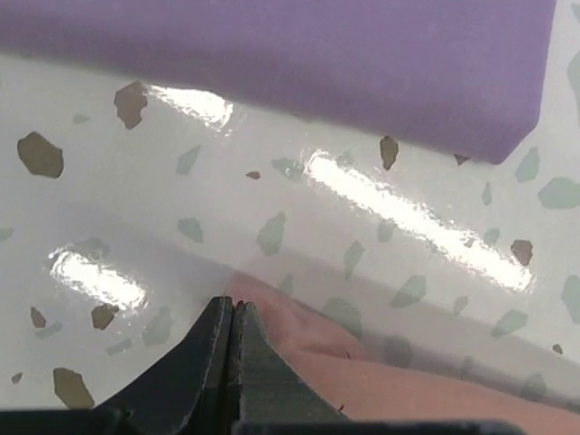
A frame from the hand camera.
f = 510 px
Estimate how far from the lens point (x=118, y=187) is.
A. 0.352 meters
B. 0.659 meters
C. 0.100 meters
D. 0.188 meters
D.
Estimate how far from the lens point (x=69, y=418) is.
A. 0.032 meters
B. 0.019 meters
A.
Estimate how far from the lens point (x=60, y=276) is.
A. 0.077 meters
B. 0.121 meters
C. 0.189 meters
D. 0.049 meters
C.
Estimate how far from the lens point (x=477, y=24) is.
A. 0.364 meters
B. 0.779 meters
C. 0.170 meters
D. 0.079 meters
C.
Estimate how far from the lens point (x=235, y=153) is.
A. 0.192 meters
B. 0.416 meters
A.
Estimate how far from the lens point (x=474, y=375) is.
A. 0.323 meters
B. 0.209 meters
B.
